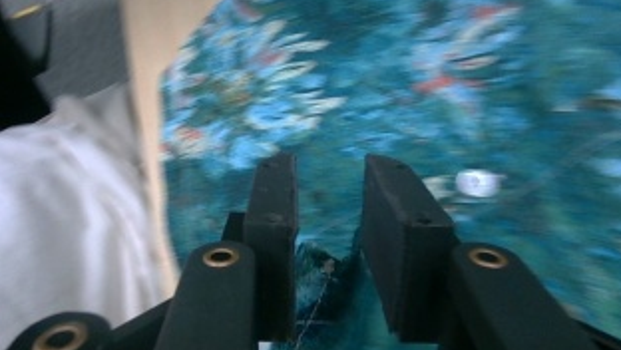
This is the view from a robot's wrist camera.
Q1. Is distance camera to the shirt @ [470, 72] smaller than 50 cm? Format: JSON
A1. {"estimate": true}

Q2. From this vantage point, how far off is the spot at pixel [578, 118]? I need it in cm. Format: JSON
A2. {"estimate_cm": 18.8}

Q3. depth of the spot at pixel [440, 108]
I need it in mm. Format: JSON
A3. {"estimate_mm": 204}

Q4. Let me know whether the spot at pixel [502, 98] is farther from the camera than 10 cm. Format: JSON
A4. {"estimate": true}

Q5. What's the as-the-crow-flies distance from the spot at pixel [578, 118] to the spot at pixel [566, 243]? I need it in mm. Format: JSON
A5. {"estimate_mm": 58}

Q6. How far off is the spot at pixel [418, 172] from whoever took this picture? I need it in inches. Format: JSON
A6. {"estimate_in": 7.5}

